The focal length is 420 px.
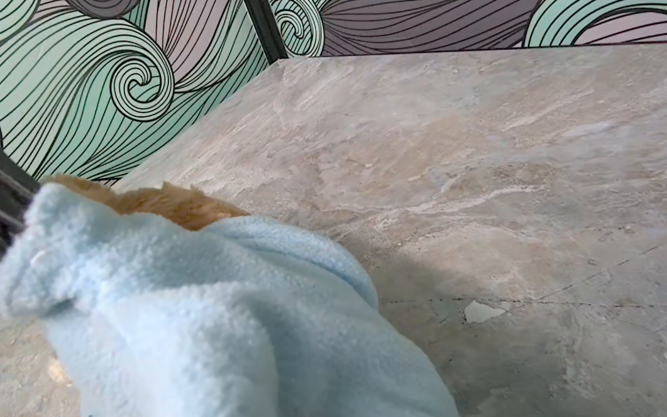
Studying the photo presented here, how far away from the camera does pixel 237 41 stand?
0.781 m

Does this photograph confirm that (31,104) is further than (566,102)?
Yes

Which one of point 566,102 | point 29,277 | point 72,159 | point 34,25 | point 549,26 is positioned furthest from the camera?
point 72,159

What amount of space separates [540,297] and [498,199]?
88 mm

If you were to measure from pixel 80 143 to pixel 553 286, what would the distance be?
64.5 cm

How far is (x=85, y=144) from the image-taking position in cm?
62.4

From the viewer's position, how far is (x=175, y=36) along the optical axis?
697 mm

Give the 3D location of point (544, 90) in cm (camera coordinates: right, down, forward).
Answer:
(18.5, -9.9, 42.0)

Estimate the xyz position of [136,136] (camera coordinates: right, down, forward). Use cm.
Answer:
(-33.4, -11.3, 67.7)

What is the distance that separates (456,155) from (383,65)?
24.8 centimetres

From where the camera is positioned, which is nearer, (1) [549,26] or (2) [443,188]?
(2) [443,188]

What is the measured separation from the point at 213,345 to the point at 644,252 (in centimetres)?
27.3

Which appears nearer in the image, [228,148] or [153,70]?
[228,148]

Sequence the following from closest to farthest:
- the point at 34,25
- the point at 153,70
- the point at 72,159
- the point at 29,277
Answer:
the point at 29,277 < the point at 34,25 < the point at 72,159 < the point at 153,70

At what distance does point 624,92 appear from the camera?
0.383 meters

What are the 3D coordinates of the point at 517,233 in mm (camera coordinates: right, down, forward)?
(119, 16, 305)

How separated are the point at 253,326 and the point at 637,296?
24.2 centimetres

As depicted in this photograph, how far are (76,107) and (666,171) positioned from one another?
685 millimetres

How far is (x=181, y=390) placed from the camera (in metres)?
0.069

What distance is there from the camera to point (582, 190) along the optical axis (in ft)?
1.038

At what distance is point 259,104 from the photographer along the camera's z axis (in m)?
0.654

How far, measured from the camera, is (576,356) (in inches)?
9.18

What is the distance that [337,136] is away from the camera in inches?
19.28
